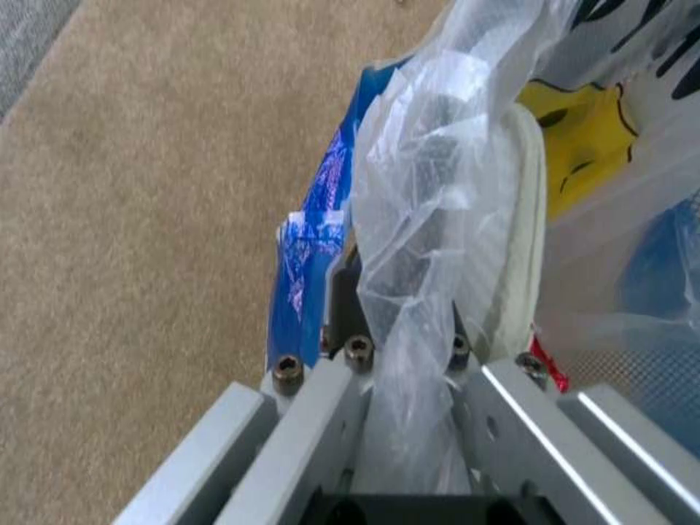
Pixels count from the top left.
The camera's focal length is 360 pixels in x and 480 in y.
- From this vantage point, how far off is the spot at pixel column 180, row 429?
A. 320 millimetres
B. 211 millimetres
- A
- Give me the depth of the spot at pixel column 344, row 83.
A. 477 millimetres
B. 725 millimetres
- A
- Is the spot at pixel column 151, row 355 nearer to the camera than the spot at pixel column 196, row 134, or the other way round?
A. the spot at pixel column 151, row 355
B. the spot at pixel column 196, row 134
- A
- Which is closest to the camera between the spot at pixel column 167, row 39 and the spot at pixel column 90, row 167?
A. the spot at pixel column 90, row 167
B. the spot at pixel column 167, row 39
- A
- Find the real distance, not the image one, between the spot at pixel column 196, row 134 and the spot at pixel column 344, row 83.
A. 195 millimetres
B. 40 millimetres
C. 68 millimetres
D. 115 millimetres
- A
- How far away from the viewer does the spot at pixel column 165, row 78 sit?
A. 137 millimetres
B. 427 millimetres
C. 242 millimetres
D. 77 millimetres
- B
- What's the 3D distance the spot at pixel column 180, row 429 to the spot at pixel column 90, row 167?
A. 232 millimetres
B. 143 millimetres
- A
